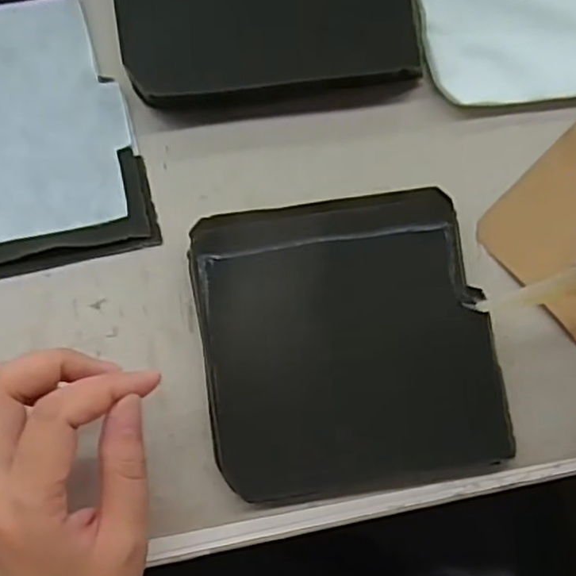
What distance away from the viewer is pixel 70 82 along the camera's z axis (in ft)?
1.07

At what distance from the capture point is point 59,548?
0.23m

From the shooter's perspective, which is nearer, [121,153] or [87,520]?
[87,520]

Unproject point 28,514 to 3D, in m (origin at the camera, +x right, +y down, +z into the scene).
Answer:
(-0.095, 0.084, 0.221)

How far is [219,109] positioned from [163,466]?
176mm

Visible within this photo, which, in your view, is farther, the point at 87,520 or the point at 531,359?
the point at 531,359

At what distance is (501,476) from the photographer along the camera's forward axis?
29.8cm

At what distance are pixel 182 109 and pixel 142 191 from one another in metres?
0.04

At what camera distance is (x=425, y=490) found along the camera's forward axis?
0.30 m

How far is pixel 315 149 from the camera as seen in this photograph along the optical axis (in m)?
0.33

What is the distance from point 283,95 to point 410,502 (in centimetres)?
21.0

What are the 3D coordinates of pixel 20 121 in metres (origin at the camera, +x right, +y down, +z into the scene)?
(-0.126, -0.074, 0.321)

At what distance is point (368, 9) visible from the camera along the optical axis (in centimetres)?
33.0

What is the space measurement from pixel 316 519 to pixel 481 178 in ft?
0.62

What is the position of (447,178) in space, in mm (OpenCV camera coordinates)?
(81, -51, 330)

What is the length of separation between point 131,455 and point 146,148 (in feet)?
0.50

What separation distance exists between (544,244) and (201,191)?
0.563ft

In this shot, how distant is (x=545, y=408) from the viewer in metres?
0.31

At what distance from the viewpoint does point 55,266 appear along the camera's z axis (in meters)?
0.31

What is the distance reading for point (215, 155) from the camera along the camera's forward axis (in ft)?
1.07
